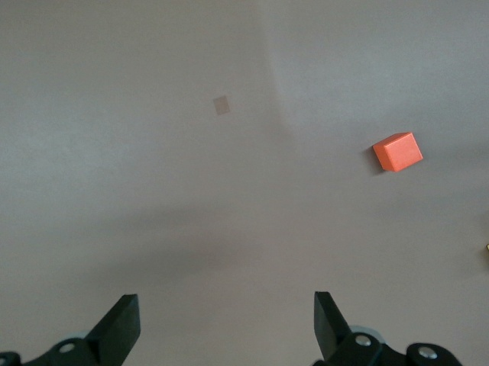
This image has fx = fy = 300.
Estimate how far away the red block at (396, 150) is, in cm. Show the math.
Physical size ≈ 5.6 cm
Edges: (390, 136), (405, 167)
Apparent size = √((405 - 390)² + (167 - 136)²) = 34 px
Distance = focal length × physical size / apparent size = 300 × 5.6 / 34 = 49.4 cm
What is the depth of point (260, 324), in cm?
56.6
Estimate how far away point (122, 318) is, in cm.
13.0
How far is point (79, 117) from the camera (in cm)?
52.4
